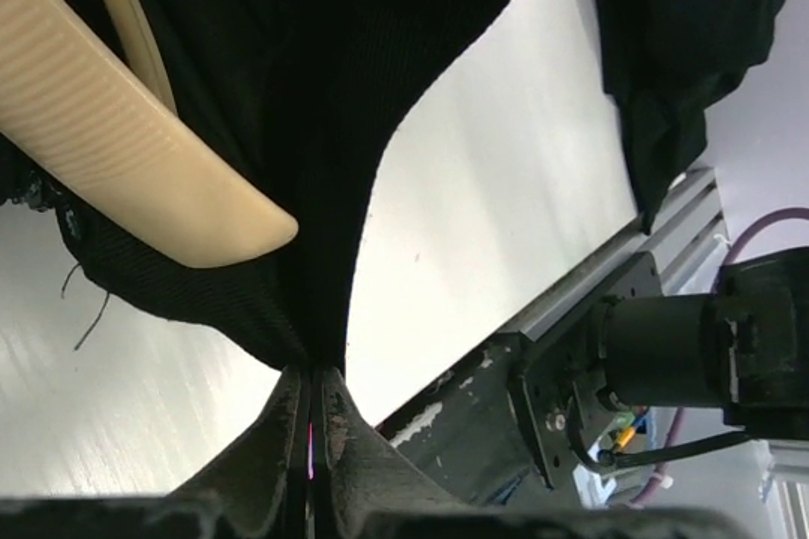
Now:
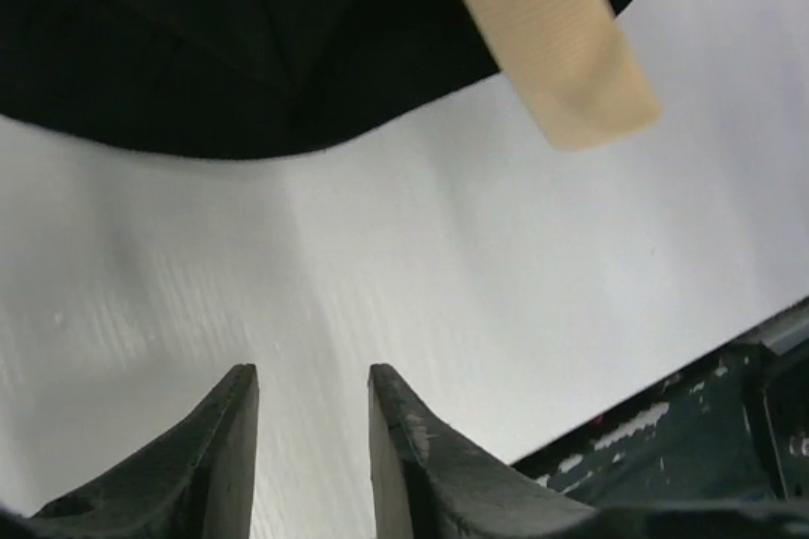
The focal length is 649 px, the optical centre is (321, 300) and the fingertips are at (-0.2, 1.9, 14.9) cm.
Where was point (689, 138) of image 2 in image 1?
[443, 142]
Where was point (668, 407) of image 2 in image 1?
[442, 406]
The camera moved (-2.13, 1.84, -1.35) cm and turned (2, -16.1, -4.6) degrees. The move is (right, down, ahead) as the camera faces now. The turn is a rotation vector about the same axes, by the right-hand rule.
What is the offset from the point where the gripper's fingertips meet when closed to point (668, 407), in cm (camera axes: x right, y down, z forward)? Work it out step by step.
In image 1: (442, 406)
Lens distortion: small
With the camera's turn undone = (442, 406) rotated by (-2, 16.1, 4.6) degrees = (637, 459)
Disparity in y = 459 - 407 = 52 px
Pixels from centre = 459 - 300 = 159 px
Depth = (focal length * move down - pixels from centre * move ahead) / disparity = (649 * 1.84 - 159 * (-1.35)) / 52 = (1194.16 - (-214.65)) / 52 = 1408.81 / 52 = 27.1 cm
Right of the camera = (x - centre x) * depth / focal length = (668 - 321) * 27.1 / 649 = 14.5 cm
Down from the camera = (y - centre y) * depth / focal length = (407 - 300) * 27.1 / 649 = 4.5 cm
Offset = (right, down, depth) - fingertips = (14.5, 4.5, 27.1) - (-0.2, 1.9, 14.9) = (14.7, 2.6, 12.2) cm
Between the fingers? no
